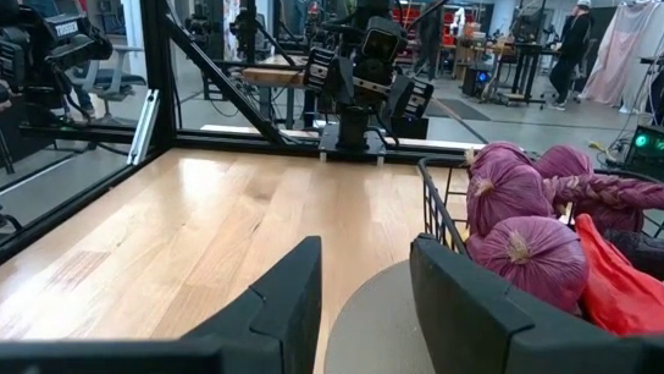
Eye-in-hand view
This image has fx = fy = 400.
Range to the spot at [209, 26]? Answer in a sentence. The camera sees the spot at [209, 26] at a depth of 1.946 m.
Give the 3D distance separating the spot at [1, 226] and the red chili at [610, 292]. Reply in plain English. Straight-line distance, the spot at [1, 226] to the red chili at [610, 292]: 0.554 m.
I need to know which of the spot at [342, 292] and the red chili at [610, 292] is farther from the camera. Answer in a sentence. Comparing the red chili at [610, 292] and the spot at [342, 292], the more distant object is the spot at [342, 292].
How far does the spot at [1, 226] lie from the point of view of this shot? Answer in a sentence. The distance between the lens and the spot at [1, 226] is 0.435 m.
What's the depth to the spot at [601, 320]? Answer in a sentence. The range from the camera to the spot at [601, 320] is 0.176 m.
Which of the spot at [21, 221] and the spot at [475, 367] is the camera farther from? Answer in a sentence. When the spot at [21, 221] and the spot at [475, 367] are compared by camera distance, the farther is the spot at [21, 221].
